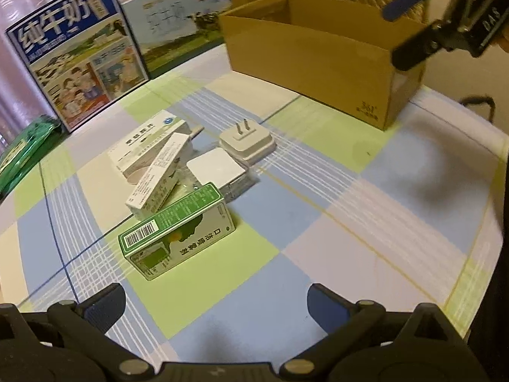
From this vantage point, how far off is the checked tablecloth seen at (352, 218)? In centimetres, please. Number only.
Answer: 29.1
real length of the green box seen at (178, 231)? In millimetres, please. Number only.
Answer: 113
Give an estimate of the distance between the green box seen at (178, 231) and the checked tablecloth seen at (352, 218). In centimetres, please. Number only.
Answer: 18.9
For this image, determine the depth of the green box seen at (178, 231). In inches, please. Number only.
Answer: 10.9
